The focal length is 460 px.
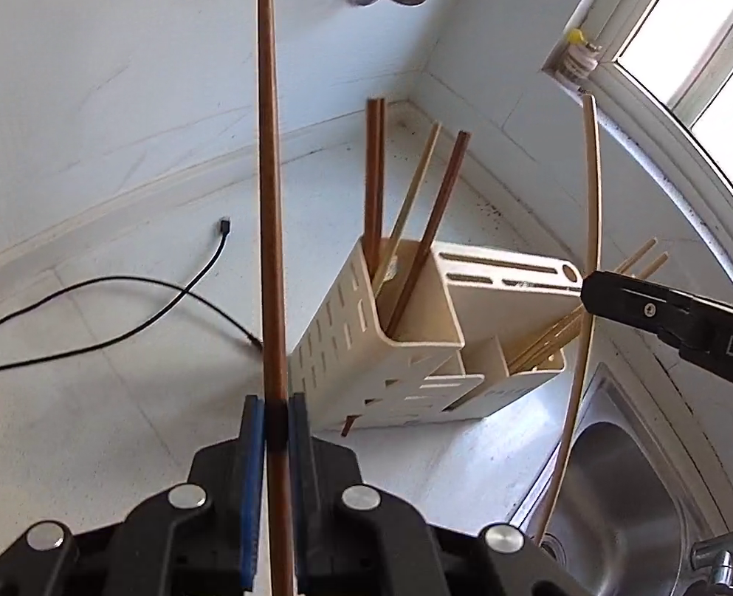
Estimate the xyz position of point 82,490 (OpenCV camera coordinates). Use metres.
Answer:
(-0.210, 0.149, 0.273)

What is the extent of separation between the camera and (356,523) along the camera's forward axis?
7.0cm

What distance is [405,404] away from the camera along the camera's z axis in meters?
0.351

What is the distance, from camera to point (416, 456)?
40.4cm

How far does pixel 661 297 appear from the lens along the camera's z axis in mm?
155

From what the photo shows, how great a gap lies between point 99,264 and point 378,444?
311 millimetres

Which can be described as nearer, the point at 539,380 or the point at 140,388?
the point at 140,388

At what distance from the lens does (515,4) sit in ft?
1.616

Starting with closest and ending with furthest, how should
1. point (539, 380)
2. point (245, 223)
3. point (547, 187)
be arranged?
point (539, 380), point (245, 223), point (547, 187)

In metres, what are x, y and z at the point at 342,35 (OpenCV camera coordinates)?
(-0.015, -0.285, 0.438)

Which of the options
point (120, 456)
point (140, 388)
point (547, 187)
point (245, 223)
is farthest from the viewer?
point (547, 187)

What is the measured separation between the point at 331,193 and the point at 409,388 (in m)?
0.306

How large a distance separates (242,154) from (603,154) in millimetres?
463

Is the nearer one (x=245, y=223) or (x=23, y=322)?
(x=23, y=322)

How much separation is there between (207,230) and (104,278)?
0.123 metres

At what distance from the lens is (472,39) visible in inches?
22.07

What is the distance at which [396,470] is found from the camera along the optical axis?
388 mm

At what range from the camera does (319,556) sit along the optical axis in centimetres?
6.5

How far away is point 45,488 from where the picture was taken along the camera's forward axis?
10.23 inches

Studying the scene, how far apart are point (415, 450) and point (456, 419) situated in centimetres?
5.7

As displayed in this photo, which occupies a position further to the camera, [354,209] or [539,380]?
[354,209]

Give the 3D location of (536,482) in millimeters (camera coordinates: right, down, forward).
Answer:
(189, 193, 436)

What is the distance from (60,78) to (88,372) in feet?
0.781
